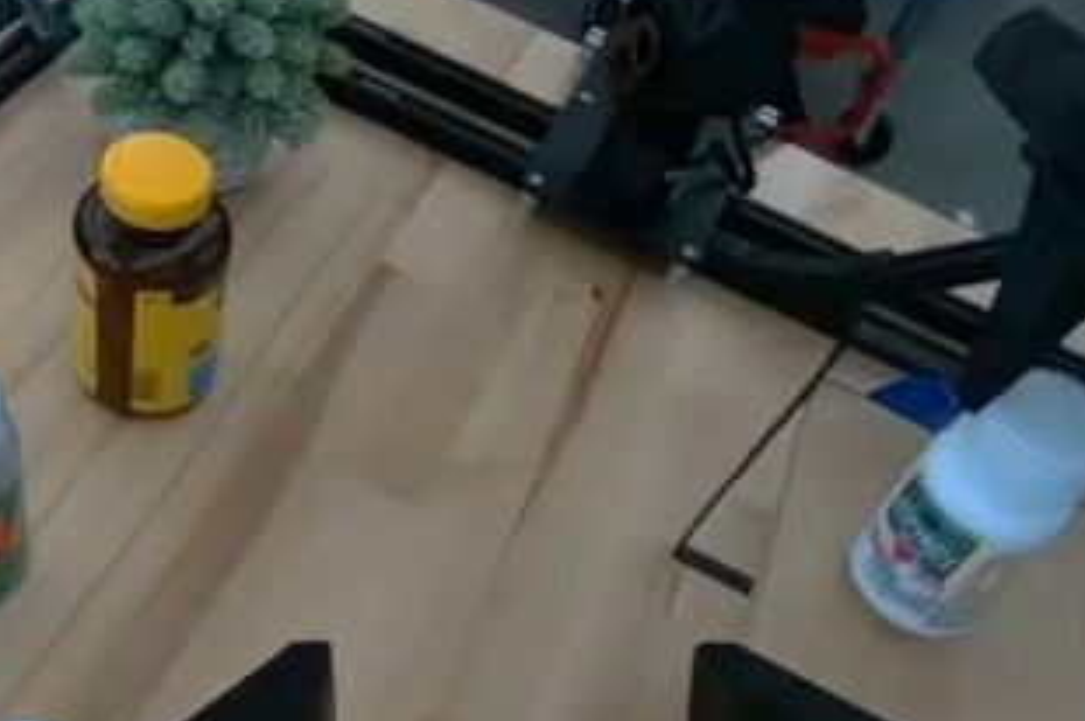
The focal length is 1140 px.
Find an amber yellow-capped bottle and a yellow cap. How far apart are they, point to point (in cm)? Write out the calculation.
Amber yellow-capped bottle: pixel (152, 232), depth ≈ 49.4 cm
Yellow cap: pixel (152, 162), depth ≈ 49.3 cm
Offset across the image ≈ 3.0 cm
Depth offset = 49.4 - 49.3 = 0.1 cm
Total distance = √(offset across the image² + depth offset²) = √(3.0² + 0.1²) = 3.0 cm
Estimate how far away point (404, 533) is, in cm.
57.9
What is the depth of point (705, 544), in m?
0.623
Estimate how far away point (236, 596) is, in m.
0.538
